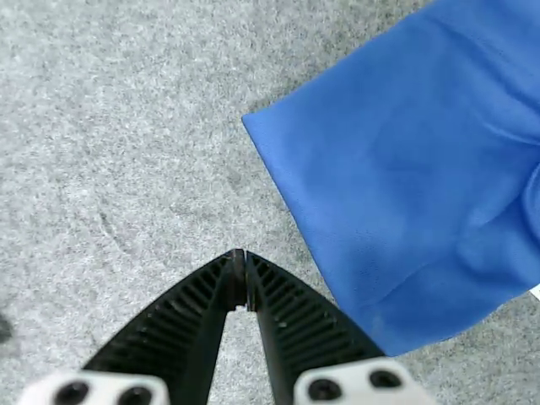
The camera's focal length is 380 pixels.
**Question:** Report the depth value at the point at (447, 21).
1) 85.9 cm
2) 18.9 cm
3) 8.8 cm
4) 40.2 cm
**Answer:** 2

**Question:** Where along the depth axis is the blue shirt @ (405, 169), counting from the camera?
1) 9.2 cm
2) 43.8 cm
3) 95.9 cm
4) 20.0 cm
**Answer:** 4

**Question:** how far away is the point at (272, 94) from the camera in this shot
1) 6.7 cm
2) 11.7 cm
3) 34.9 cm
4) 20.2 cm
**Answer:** 4

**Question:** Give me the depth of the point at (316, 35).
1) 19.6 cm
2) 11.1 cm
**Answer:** 1

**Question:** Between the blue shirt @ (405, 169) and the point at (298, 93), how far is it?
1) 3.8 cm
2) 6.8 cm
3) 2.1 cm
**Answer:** 2

